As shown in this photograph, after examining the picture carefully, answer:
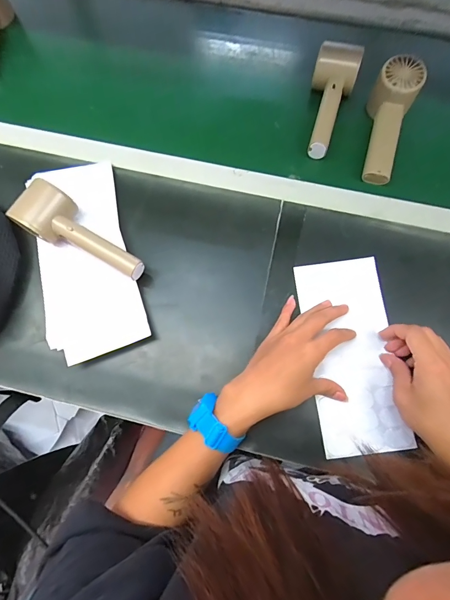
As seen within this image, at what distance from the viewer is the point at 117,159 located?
0.464 metres

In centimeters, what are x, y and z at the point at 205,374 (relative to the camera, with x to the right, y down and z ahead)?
(-2.3, 8.9, 40.7)

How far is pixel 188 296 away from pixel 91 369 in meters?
0.145

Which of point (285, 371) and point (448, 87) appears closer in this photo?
point (285, 371)

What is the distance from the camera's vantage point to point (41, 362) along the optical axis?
41.4 centimetres

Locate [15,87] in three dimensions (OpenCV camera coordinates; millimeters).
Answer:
(-328, -333, 534)

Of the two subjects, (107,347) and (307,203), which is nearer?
(107,347)

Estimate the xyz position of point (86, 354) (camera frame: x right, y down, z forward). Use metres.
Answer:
(-0.159, 0.063, 0.392)

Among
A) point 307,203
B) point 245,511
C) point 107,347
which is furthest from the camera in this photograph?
point 307,203

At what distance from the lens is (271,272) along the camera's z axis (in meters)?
0.421

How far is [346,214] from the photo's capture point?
42.4 centimetres

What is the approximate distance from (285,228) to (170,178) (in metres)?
0.169

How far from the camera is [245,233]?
0.439 metres

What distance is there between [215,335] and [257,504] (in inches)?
7.95

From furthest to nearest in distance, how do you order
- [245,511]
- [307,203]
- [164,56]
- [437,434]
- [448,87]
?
[448,87] → [164,56] → [307,203] → [437,434] → [245,511]

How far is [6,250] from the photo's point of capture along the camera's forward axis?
422 mm

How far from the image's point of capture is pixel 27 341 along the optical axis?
0.421 m

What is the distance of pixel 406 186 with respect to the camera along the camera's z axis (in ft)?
3.217

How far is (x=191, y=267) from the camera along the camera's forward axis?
43.9 centimetres

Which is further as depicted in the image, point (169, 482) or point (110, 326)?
point (110, 326)

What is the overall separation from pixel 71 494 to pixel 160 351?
262 mm

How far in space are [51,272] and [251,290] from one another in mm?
246

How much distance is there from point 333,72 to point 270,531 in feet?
1.703
